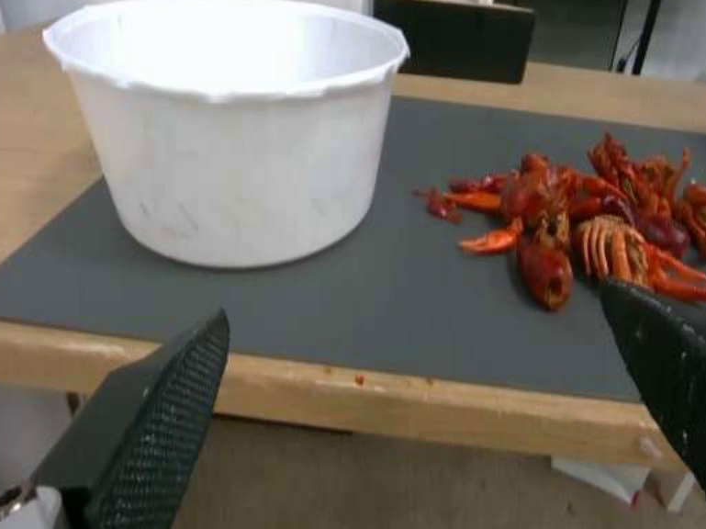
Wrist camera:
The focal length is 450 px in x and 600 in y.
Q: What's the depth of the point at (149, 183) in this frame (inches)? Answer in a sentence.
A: That's 10.1in.
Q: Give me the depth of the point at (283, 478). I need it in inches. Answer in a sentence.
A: It's 40.5in away.
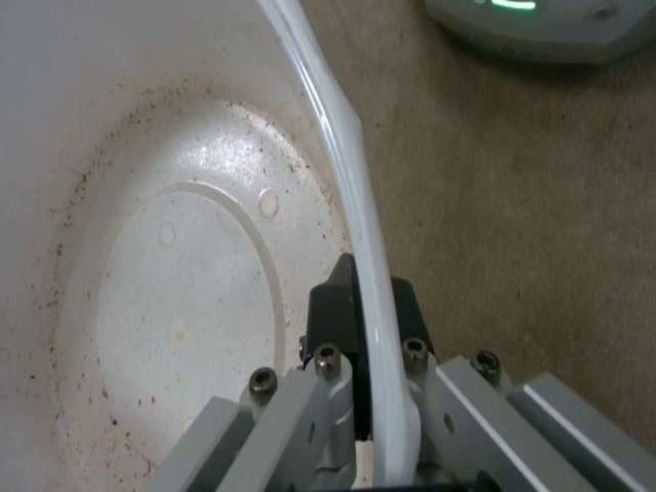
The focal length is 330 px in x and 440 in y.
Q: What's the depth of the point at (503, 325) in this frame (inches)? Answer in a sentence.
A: That's 25.0in.
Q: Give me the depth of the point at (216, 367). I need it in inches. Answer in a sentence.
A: It's 7.4in away.
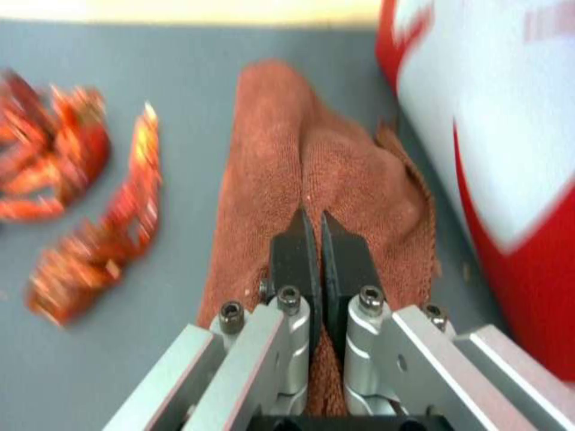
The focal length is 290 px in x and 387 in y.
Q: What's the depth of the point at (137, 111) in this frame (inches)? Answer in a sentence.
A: That's 10.8in.
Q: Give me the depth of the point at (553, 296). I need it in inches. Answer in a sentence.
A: It's 4.5in away.
